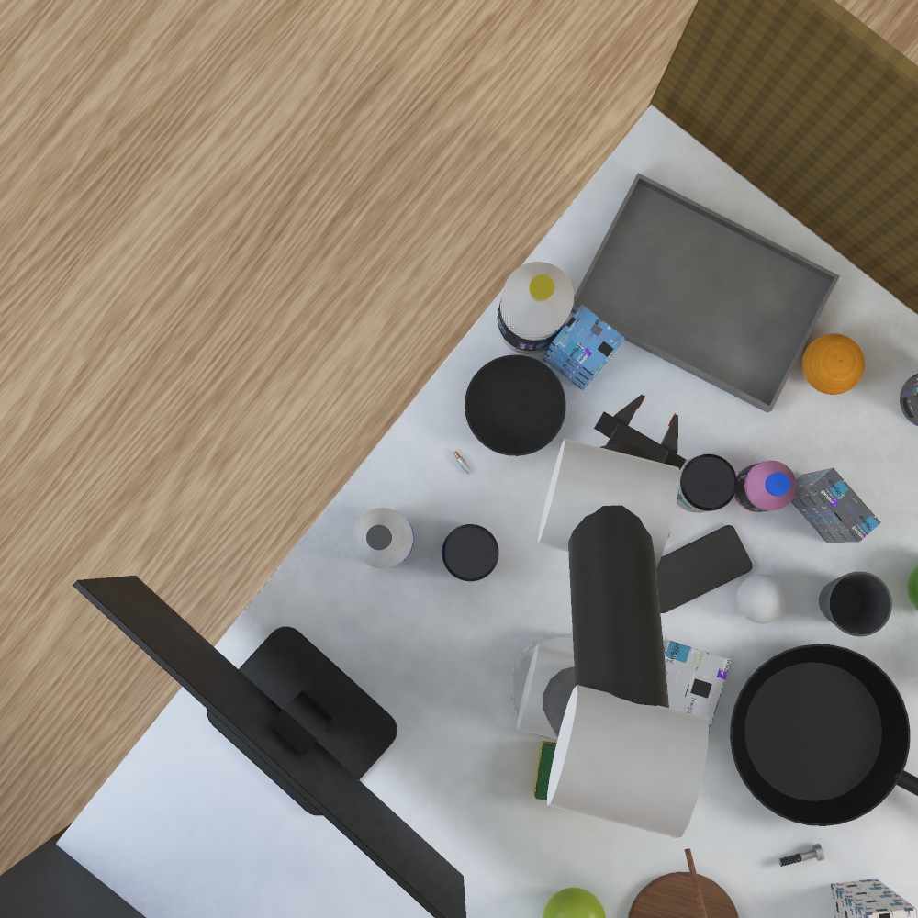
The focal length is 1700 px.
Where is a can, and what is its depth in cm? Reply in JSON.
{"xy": [470, 553], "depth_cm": 219.3}
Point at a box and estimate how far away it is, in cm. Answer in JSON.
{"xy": [833, 507], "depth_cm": 213.0}
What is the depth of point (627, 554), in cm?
160.3
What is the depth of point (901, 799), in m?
2.29
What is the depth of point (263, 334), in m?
3.19
